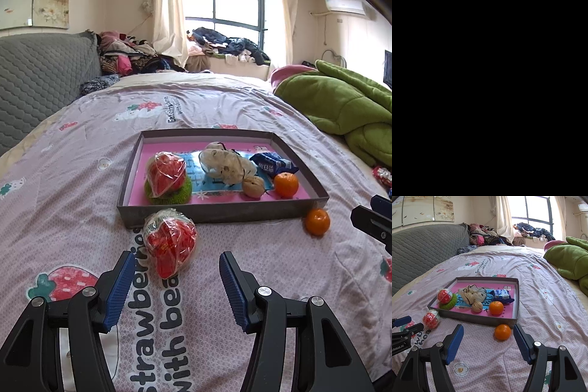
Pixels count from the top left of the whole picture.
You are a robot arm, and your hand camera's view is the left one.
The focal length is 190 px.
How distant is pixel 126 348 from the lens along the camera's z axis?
11.5 centimetres

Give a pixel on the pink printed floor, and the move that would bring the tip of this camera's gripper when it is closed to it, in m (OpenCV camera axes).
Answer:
(214, 196), offset (0.038, -0.041, 0.133)

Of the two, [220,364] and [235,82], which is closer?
[220,364]

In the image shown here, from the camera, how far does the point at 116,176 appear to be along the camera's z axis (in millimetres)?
289

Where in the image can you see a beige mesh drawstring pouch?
(225, 166)

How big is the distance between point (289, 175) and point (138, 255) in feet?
0.770

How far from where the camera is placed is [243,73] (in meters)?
2.345

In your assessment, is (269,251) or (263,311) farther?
(269,251)

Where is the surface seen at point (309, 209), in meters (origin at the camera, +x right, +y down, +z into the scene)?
(0.165, 0.017, 0.234)

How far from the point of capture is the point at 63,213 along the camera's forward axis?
223mm

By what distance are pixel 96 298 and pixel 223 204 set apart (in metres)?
0.170

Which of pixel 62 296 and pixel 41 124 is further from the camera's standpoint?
pixel 41 124

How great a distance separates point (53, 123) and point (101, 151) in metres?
0.388

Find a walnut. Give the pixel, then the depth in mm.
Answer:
[254,186], 249 mm

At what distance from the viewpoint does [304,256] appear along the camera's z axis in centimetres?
19.2

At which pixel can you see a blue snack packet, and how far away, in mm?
[270,165], 287 mm

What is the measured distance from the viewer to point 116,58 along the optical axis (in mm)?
1302

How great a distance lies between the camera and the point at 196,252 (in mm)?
194

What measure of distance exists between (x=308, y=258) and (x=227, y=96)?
68.4cm

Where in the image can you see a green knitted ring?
(181, 193)

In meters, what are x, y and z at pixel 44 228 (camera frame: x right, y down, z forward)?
(-0.215, 0.044, 0.199)

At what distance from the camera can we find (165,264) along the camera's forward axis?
151 mm
